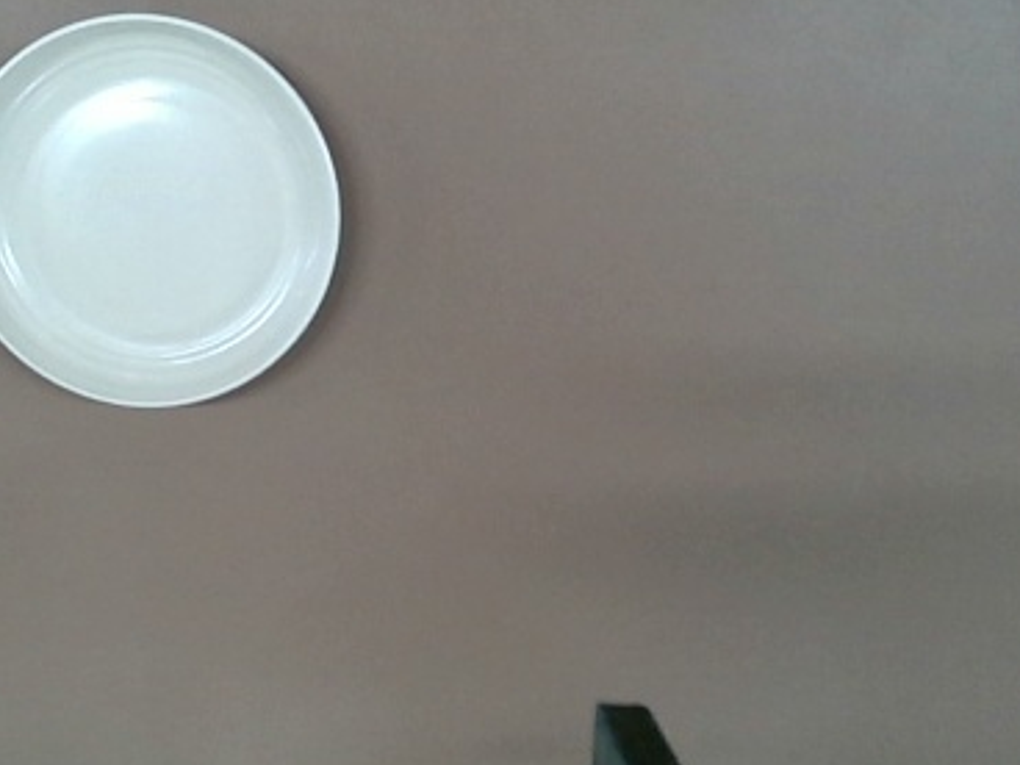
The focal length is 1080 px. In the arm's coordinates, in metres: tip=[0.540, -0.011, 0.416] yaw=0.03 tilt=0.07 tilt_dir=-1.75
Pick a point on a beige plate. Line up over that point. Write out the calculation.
Beige plate: at (145, 209)
Going straight down, the gripper lands at: (341, 308)
Offset right in the picture ≈ -0.101 m
Offset up in the picture ≈ 0.053 m
Picture right, in the arm's axes = (cos(yaw), sin(yaw)) = (cos(0.03), sin(0.03)) = (1.000, 0.030)
Picture up, in the arm's axes = (-sin(yaw), cos(yaw)) = (-0.030, 1.000)
Move = offset right × picture right + offset up × picture up = -0.101 × (1.000, 0.030) + 0.053 × (-0.030, 1.000) = (-0.103, 0.050) m
New position = tip + move = (0.540, -0.011) + (-0.103, 0.050) = (0.437, 0.039) m
Distance to move = √((-0.103)² + 0.050²) = 0.114 m
Lined up before the move (within 0.02 m)? 0.114 ≥ 0.02, so no
